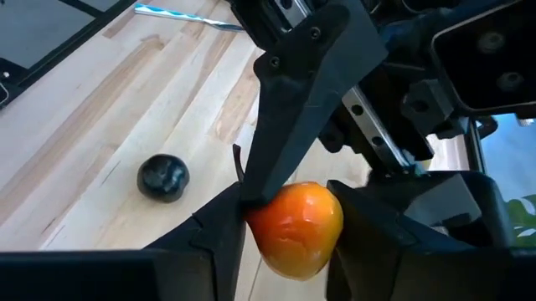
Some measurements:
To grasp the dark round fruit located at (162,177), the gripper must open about 54 mm.
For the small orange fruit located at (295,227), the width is 30 mm.
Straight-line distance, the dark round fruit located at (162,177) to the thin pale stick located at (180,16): 349 mm.
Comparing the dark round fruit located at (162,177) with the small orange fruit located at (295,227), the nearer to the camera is the small orange fruit.
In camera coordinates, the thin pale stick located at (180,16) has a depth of 508 mm.
